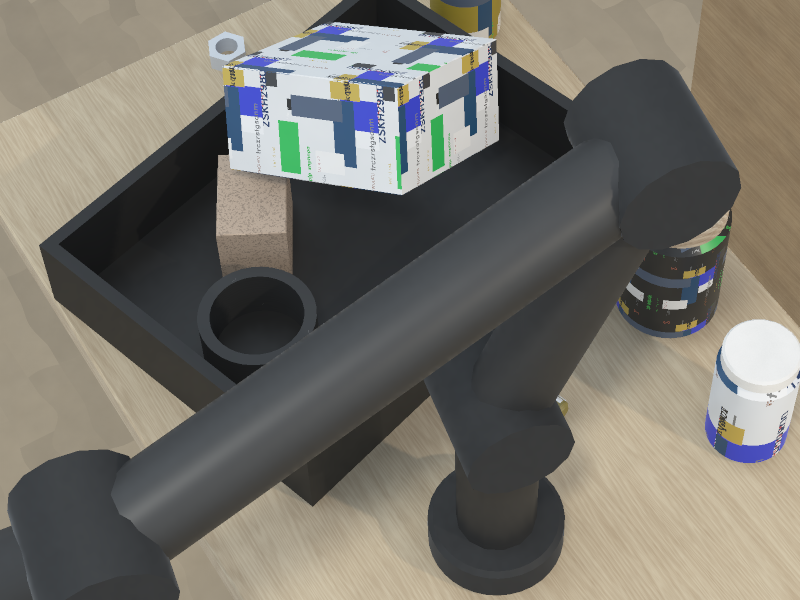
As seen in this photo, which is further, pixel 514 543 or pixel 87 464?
pixel 514 543

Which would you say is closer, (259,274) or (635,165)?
(635,165)

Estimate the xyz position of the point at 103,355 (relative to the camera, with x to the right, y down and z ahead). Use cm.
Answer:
(-24.3, 4.5, 165.5)

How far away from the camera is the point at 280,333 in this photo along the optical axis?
5.443 feet

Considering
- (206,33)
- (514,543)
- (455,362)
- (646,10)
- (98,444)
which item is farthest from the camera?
(646,10)

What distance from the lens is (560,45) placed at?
9.954ft

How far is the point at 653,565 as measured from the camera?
153.0 cm

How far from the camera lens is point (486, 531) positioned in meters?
1.480

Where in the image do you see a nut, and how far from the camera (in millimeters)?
(225,45), 1839 millimeters

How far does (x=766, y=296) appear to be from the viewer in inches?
65.75

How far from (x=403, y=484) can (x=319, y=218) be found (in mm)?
271

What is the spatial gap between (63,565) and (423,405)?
55.2 cm

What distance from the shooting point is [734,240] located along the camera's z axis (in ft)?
8.199

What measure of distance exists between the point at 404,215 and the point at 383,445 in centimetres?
22.8

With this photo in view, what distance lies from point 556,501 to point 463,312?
0.391m

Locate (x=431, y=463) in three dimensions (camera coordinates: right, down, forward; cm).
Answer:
(2.5, 12.8, 158.7)

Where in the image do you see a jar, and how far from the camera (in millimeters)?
[753,391], 1494 millimeters

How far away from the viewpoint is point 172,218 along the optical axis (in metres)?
1.732

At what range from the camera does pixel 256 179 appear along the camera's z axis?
1.664 metres
